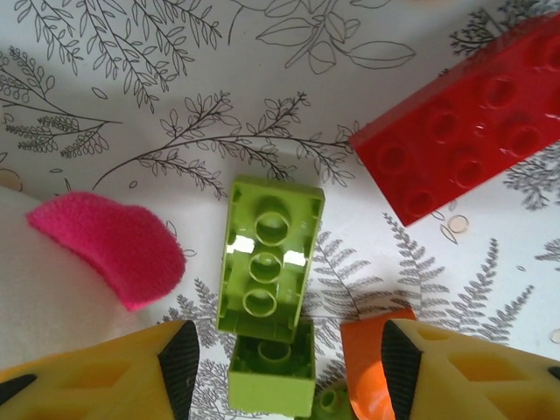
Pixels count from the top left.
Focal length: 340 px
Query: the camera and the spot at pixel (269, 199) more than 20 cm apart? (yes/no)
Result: no
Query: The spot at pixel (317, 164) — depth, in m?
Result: 0.123 m from the camera.
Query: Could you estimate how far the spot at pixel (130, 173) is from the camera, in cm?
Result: About 12.8 cm.
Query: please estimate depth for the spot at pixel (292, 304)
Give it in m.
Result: That's 0.133 m.
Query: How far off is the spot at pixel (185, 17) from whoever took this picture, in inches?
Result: I'd estimate 4.2 in.
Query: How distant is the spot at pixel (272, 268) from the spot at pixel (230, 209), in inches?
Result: 1.1 in
